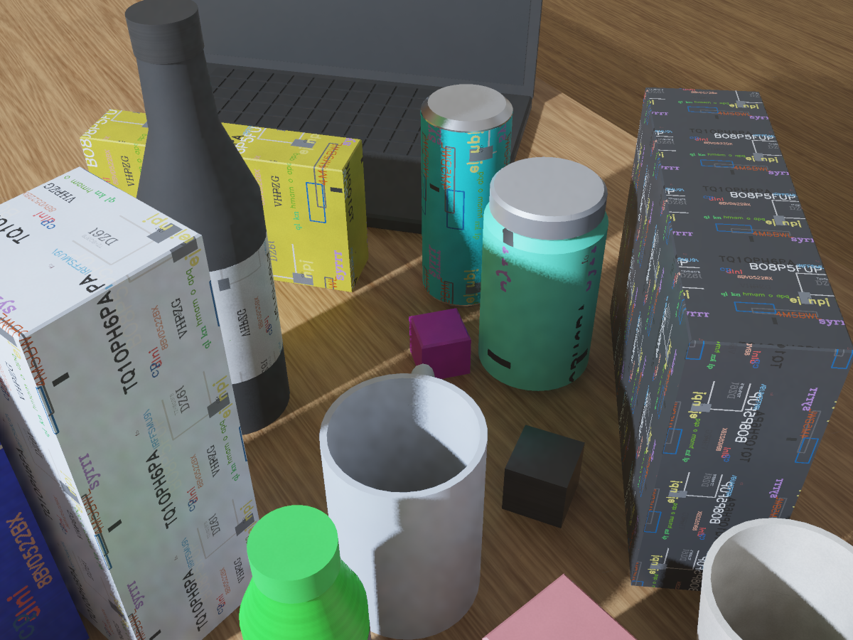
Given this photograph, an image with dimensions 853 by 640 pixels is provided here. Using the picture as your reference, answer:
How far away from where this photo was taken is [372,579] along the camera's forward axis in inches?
15.53

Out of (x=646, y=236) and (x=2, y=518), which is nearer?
(x=2, y=518)

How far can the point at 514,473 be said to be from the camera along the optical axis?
0.46 m

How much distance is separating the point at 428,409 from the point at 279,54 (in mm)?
515

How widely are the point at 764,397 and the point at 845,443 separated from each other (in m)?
0.19

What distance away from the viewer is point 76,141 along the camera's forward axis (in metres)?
0.76

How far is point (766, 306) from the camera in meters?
0.35

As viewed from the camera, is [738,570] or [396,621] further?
[396,621]

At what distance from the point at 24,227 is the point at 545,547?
0.28 metres

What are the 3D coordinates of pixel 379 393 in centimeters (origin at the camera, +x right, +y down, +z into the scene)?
(-2.1, 3.2, 40.8)

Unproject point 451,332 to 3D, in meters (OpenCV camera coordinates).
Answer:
(0.014, 0.007, 0.536)

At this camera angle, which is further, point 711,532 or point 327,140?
point 327,140

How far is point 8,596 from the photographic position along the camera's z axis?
1.208 feet

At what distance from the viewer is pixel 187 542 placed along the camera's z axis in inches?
14.99

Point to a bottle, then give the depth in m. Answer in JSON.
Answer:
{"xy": [210, 200], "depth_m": 0.423}

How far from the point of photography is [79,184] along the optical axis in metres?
0.34

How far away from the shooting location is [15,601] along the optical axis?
14.66 inches

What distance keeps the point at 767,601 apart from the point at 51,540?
0.998 ft

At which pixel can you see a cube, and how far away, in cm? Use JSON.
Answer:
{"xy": [542, 476], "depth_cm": 45.2}
